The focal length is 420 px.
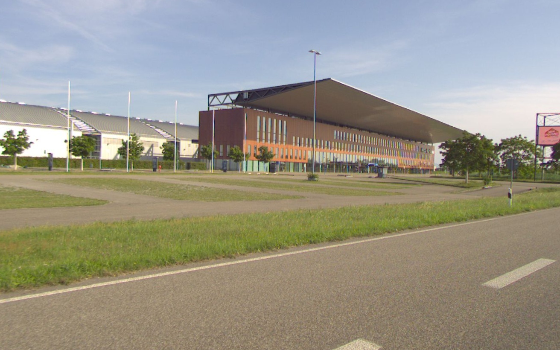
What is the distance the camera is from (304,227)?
33.9ft

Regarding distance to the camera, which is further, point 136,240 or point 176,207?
point 176,207

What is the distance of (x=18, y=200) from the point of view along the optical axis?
72.5ft

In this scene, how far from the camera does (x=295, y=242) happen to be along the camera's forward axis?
9.19 m

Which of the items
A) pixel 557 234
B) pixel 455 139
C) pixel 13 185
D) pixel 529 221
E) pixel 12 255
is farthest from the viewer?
pixel 455 139

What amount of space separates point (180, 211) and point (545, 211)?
1682cm

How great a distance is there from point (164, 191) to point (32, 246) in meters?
24.7

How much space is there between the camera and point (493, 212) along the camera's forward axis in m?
17.1

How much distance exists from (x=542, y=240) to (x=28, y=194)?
2627cm

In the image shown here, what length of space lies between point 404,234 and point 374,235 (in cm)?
85

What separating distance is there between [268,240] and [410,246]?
3.03 meters

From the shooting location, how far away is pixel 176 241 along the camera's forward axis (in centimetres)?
880

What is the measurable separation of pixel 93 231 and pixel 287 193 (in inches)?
1045

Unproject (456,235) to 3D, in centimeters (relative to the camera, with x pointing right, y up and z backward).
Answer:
(446, -148, -1100)

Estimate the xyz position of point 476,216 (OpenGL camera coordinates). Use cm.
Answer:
(717, -146, -1597)

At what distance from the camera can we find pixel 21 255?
726 cm

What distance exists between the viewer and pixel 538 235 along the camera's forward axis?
36.5ft

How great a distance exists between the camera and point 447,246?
920 centimetres

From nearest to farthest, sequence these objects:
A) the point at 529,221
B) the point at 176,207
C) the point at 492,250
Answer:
1. the point at 492,250
2. the point at 529,221
3. the point at 176,207

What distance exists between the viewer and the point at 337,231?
34.8 ft

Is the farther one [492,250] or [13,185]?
[13,185]

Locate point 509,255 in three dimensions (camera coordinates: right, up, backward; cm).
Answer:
(434, -147, -827)

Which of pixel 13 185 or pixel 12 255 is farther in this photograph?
pixel 13 185
